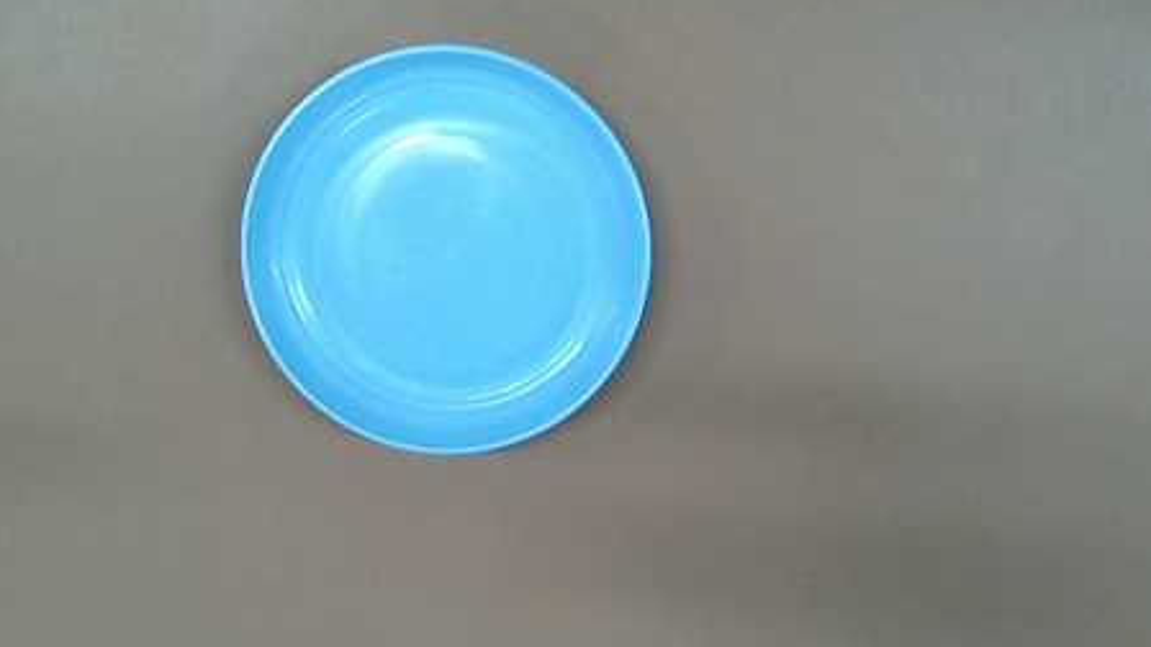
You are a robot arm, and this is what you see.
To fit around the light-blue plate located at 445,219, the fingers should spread 19.9cm.
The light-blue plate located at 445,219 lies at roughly 49.6cm from the camera.
